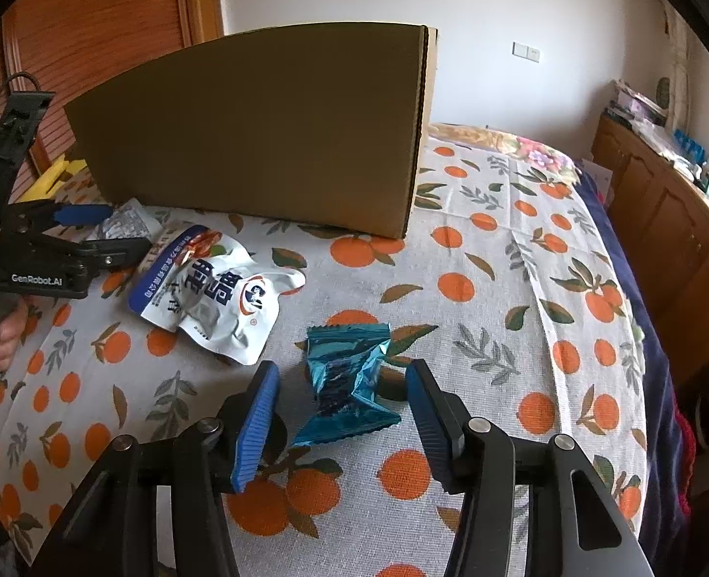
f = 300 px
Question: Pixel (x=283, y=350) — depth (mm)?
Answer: I'd say 133 mm.

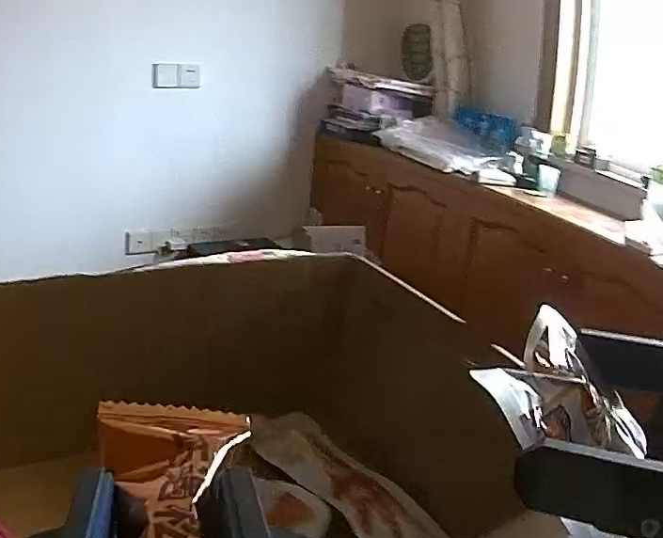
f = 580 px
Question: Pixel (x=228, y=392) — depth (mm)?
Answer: I'd say 375 mm.

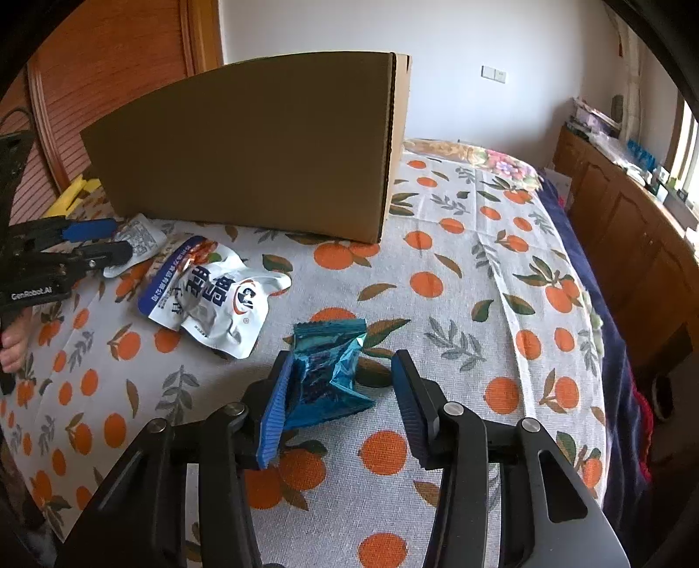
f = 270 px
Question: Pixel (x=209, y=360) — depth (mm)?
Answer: I'd say 127 mm.

